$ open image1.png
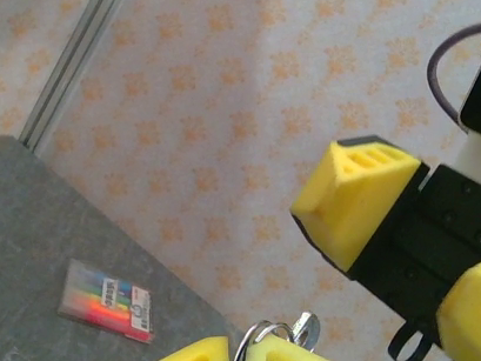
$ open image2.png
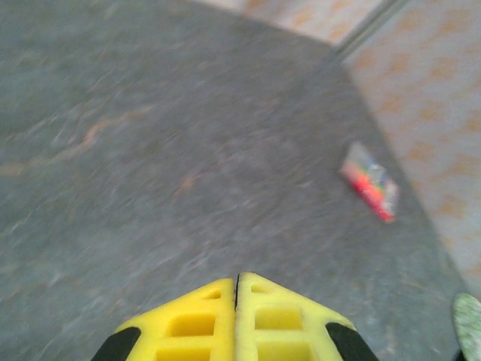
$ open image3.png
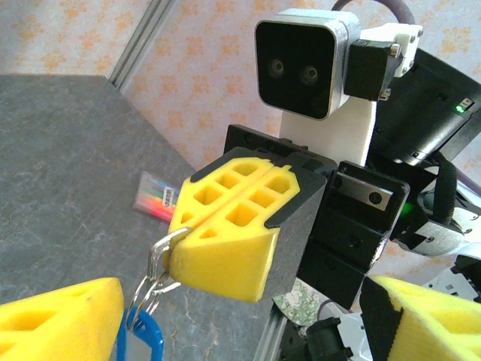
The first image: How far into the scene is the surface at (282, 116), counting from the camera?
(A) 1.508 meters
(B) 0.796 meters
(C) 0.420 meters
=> (B) 0.796 meters
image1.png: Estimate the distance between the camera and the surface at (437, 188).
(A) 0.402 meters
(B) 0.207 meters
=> (B) 0.207 meters
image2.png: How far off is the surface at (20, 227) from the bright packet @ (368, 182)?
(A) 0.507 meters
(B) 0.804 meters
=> (A) 0.507 meters
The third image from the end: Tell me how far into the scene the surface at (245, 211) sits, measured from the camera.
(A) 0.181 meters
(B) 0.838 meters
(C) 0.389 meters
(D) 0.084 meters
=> (B) 0.838 meters
